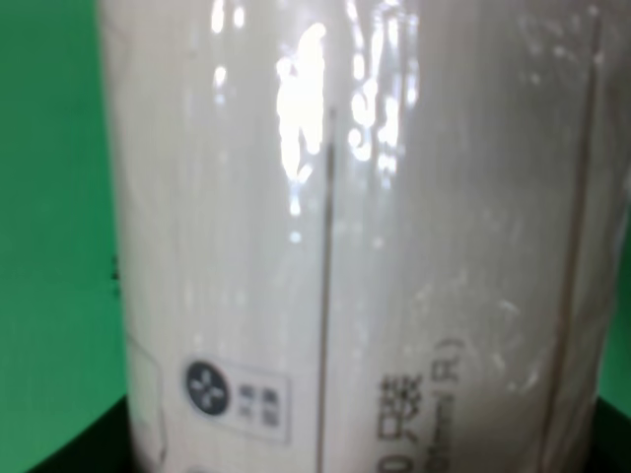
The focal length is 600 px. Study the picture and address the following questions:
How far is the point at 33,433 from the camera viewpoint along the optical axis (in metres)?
0.294

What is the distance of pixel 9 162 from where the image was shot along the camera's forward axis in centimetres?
31.9

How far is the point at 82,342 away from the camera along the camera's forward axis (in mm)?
301

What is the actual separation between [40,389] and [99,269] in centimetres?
6.4

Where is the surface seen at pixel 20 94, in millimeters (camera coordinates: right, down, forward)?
(-162, -79, 325)

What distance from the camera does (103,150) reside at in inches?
12.51

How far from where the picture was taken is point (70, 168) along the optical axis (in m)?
0.317

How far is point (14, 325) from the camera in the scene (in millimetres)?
304

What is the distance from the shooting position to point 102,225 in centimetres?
31.1

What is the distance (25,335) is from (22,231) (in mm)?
54

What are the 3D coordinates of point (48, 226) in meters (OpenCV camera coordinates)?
(-0.141, -0.007, 0.312)

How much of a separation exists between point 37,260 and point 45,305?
2.4 centimetres

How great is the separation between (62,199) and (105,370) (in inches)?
3.59

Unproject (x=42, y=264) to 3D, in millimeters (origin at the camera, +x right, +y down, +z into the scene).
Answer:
(-142, 12, 308)

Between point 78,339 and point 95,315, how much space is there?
14mm

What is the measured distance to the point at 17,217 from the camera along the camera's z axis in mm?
313

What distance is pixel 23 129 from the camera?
32.2 cm

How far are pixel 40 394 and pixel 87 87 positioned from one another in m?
0.161
